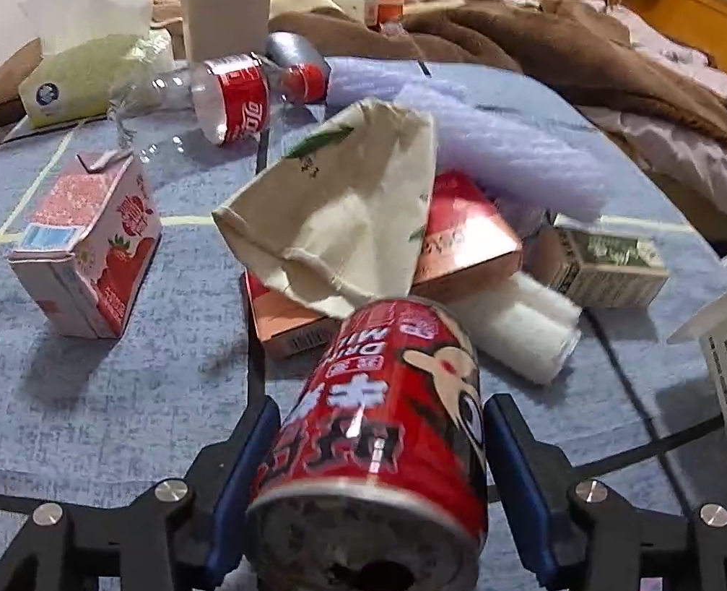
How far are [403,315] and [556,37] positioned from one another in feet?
2.467

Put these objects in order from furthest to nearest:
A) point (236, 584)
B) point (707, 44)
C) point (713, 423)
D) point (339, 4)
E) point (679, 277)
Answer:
point (707, 44)
point (339, 4)
point (679, 277)
point (713, 423)
point (236, 584)

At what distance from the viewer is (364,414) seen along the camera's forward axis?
0.283 ft

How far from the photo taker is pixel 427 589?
77 millimetres

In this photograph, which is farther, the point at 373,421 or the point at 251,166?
the point at 251,166

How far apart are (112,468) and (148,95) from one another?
212 mm

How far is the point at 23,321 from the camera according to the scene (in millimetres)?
165

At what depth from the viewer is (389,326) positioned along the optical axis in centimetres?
11.4

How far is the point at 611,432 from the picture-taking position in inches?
6.22

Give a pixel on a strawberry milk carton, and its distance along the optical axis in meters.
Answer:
[90,254], 0.146 meters

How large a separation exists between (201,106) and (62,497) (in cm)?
24.1

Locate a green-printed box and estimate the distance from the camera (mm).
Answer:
(610,261), 190 mm

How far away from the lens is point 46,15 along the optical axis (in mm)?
258

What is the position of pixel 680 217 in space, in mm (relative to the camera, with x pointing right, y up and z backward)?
(252, 62, -286)

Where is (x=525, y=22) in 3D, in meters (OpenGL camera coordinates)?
(0.283, 0.483, -0.640)

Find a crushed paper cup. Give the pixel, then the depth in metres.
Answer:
(343, 211), 0.168 metres

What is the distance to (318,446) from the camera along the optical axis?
0.266 feet

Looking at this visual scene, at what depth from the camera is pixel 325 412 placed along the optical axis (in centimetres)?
9.0

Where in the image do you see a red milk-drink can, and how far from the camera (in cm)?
(379, 464), 7.6 cm

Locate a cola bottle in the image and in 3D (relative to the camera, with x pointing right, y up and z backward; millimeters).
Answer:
(242,102), at (-78, 121, -257)

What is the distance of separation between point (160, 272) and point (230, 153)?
11.4 cm

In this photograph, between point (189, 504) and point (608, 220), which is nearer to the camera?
point (189, 504)

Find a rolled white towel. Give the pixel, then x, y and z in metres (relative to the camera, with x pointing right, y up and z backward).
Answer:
[523, 327], at (0.064, -0.013, -0.170)
